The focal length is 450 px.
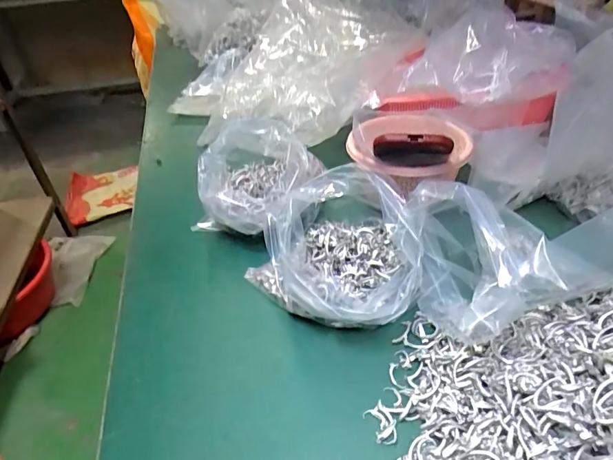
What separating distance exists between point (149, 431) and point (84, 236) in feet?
5.00

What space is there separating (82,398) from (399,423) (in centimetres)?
114.0

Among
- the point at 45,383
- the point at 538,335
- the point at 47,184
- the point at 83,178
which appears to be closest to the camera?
the point at 538,335

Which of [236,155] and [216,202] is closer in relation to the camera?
[216,202]

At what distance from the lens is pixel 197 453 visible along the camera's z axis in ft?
1.14

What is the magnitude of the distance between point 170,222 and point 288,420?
1.082 feet

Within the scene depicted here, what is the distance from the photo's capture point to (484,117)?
60.8 centimetres

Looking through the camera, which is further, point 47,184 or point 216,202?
point 47,184

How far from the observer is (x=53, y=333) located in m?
1.34

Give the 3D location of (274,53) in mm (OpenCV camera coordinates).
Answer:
(-52, -286, 730)

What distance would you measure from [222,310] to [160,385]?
0.304ft

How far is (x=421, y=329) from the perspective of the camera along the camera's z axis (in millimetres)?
423

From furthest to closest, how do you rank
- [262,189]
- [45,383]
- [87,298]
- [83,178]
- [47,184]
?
[83,178], [47,184], [87,298], [45,383], [262,189]

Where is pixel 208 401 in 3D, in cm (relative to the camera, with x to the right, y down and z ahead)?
(-8.4, 14.6, 38.4)

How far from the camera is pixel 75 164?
219.5 centimetres

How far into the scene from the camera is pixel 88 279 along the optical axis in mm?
1584

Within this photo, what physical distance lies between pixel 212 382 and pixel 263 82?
474 mm

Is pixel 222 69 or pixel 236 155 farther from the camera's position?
pixel 222 69

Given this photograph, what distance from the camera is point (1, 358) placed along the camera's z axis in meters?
1.29

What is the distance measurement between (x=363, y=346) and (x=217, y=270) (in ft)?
0.61

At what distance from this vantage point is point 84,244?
1669 millimetres

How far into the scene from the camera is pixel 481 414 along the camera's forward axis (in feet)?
1.09

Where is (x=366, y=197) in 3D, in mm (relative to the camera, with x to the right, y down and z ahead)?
(61, -33, 458)
